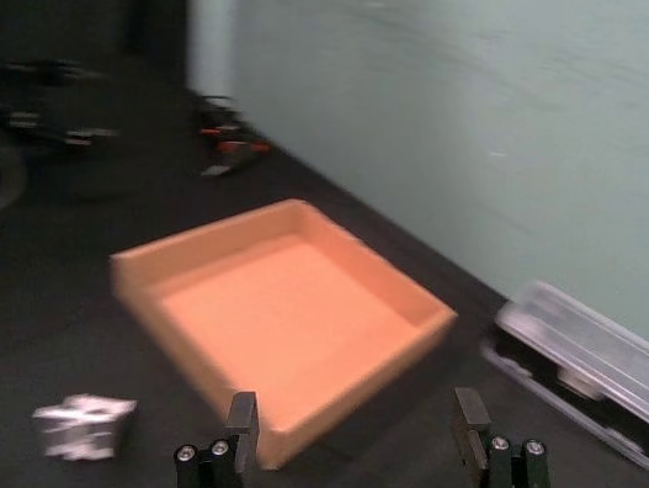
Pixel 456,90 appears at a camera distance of 78.4 centimeters.
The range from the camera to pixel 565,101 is 67.5 centimeters.
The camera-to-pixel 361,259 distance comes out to 47.7 centimeters.
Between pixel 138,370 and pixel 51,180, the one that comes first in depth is pixel 138,370.
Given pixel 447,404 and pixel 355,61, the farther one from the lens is pixel 355,61.
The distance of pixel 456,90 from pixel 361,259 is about 44.2 centimeters.
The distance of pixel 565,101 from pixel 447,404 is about 49.6 centimeters.
